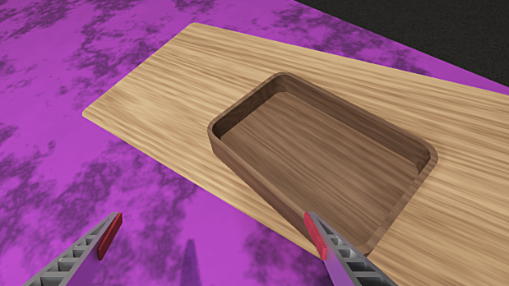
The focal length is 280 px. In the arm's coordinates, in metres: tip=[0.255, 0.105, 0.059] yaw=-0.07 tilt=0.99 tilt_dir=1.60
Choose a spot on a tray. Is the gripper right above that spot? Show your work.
Tray: at (321, 158)
Where the gripper would land if lowered straight down: (232, 263)
Offset right in the image ≈ 0.083 m
Offset up in the image ≈ 0.081 m
Image right, in the arm's axes = (cos(yaw), sin(yaw)) = (cos(-0.07), sin(-0.07)) = (0.998, -0.070)
Image up, in the arm's axes = (-sin(yaw), cos(yaw)) = (0.070, 0.998)
Move = offset right × image right + offset up × image up = 0.083 × (0.998, -0.070) + 0.081 × (0.070, 0.998) = (0.089, 0.075) m
Goal = tip + move = (0.255, 0.105) + (0.089, 0.075) = (0.344, 0.180) m
Length of the move = √(0.089² + 0.075²) = 0.116 m
Lined up (within 0.02 m)? 0.116 ≥ 0.02, so no
